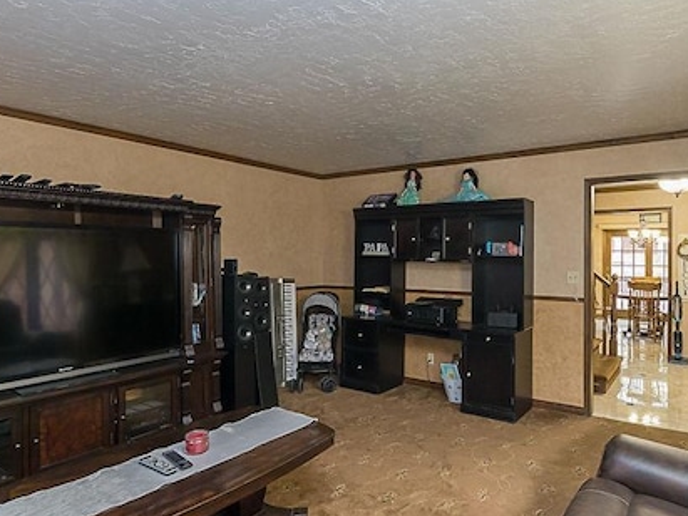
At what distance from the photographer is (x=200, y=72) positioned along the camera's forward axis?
285 centimetres

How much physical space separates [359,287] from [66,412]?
3055 millimetres

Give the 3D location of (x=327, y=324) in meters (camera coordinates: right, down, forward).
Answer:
(-0.16, 0.76, 5.44)

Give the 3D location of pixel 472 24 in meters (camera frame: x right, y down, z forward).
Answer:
(0.59, -1.06, 2.08)

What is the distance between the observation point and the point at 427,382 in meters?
5.25

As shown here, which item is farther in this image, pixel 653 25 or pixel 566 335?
pixel 566 335

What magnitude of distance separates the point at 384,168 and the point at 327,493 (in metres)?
3.64

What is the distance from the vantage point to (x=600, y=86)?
2722mm

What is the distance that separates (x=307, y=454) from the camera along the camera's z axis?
244cm

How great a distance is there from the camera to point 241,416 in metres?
3.00

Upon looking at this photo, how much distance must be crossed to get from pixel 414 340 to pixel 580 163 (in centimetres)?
260

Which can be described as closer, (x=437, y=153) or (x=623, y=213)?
(x=437, y=153)

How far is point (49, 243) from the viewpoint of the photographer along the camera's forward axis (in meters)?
3.39

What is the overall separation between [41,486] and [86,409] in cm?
128

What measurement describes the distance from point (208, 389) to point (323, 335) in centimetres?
158

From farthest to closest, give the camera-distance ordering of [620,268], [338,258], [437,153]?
[620,268] → [338,258] → [437,153]

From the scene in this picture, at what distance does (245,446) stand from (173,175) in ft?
9.63

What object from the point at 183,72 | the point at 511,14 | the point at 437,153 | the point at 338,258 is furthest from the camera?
the point at 338,258

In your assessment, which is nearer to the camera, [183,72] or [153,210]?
[183,72]

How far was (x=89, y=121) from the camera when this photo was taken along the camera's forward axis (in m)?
3.94

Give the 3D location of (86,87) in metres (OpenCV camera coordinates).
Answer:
(-1.57, -1.05, 3.16)

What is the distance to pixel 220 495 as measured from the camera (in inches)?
80.8

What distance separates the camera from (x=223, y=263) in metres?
4.78
